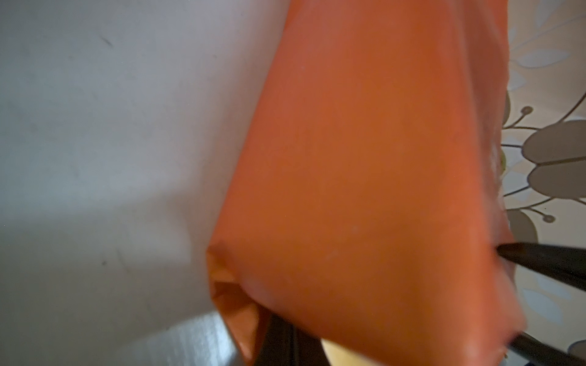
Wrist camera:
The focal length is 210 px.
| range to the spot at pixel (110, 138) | 6.3 centimetres |
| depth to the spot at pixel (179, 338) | 7.1 centimetres |
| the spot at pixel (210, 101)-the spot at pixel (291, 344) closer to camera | the spot at pixel (291, 344) |
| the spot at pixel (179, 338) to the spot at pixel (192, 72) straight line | 9.3 centimetres |
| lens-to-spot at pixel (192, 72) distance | 8.3 centimetres |
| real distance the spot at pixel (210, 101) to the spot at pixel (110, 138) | 3.7 centimetres |
